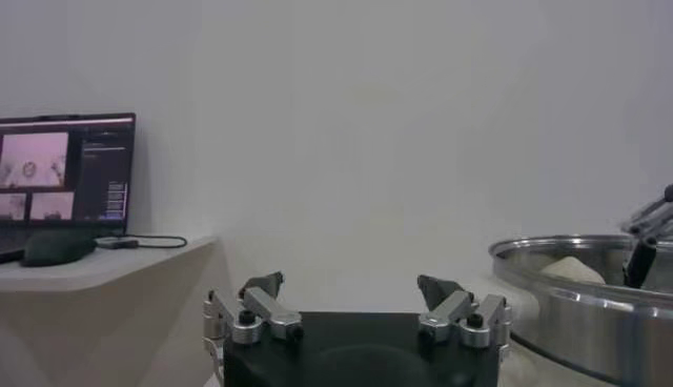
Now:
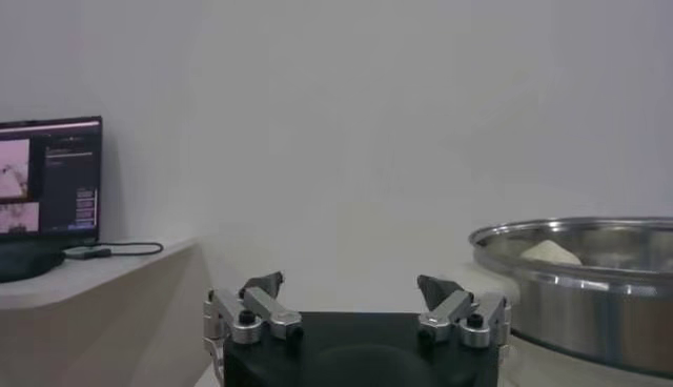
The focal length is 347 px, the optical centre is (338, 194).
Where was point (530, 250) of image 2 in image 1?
[552, 266]
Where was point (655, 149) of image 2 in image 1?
out of view
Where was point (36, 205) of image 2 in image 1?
[71, 195]
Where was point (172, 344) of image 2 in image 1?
[190, 336]
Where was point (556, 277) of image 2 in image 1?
[578, 294]
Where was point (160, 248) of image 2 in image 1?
[184, 242]
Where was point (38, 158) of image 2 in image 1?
[75, 150]
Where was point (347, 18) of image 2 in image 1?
[376, 25]
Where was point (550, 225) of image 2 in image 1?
[573, 242]
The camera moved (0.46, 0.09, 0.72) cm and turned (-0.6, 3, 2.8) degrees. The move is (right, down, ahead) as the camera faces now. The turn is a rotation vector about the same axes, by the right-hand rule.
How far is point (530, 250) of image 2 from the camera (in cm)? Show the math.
Same point in image 1: (552, 266)
Lens distortion: small
With the camera's turn undone = (552, 266) rotated by (0.6, -3, -2.8) degrees = (530, 250)
Disparity in x = 530 - 530 = 0 px, too small to triangulate
Depth by eye ≈ 44.5 cm
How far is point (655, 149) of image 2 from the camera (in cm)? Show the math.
Same point in image 1: out of view, so can't triangulate
Depth by eye ≈ 63.3 cm
